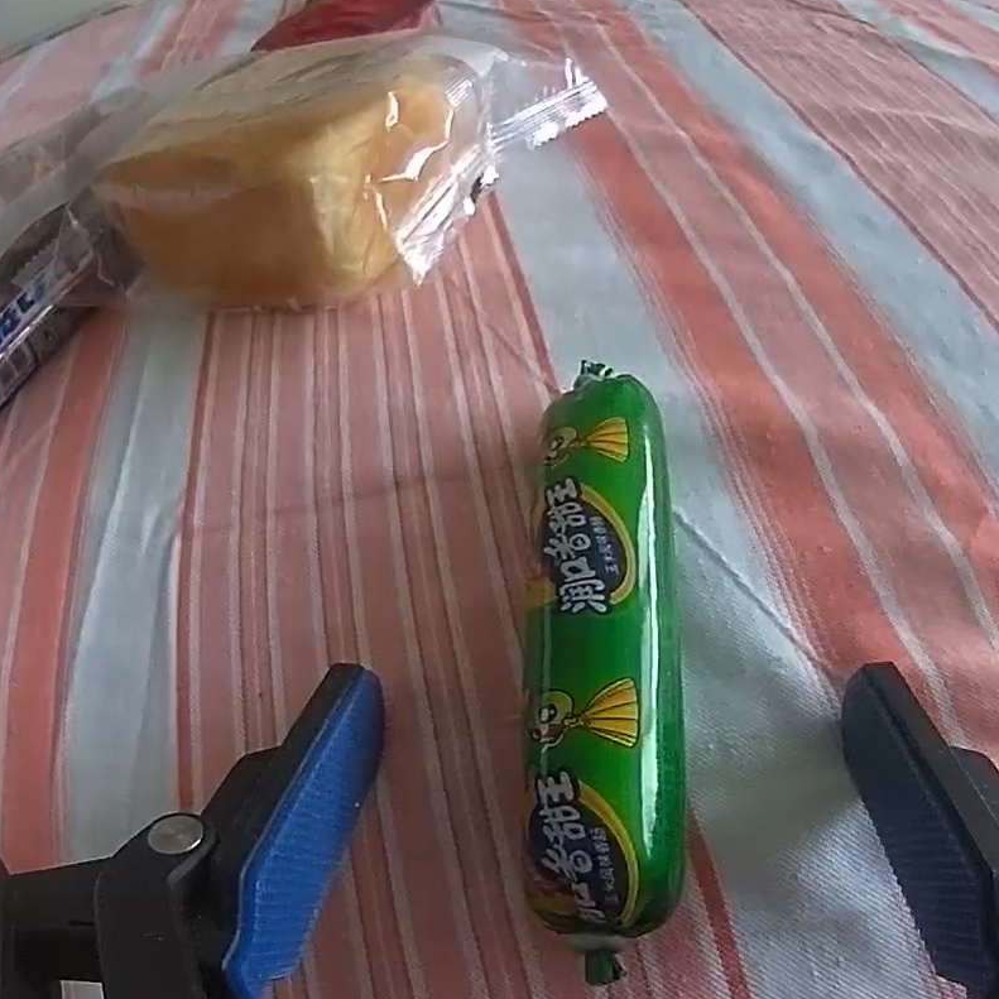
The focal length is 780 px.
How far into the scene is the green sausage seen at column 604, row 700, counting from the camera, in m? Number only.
0.100
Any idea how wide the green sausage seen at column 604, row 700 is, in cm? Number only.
2.2
